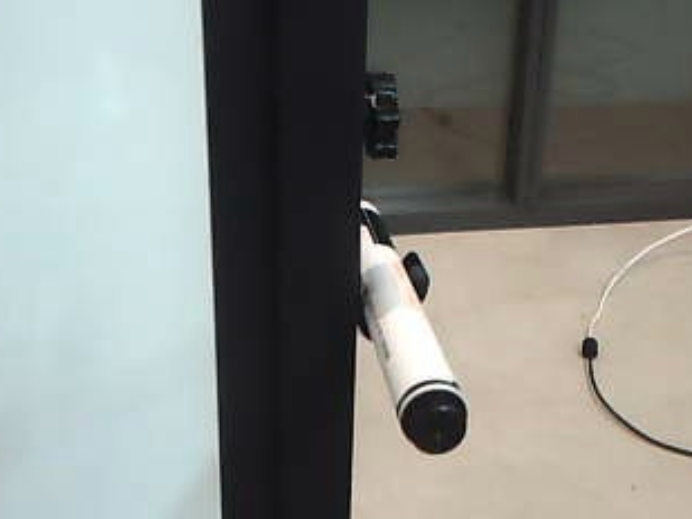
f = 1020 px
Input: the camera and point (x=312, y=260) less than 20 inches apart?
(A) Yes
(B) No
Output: A
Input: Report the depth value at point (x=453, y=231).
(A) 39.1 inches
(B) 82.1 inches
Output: B
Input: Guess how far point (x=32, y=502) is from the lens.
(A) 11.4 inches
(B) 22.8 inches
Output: A
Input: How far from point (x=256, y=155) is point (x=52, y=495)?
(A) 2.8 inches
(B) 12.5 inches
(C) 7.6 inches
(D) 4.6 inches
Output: D
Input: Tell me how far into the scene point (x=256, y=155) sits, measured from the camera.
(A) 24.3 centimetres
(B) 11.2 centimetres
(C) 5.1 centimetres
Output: A
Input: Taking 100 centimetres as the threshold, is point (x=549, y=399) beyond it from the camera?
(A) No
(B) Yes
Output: B
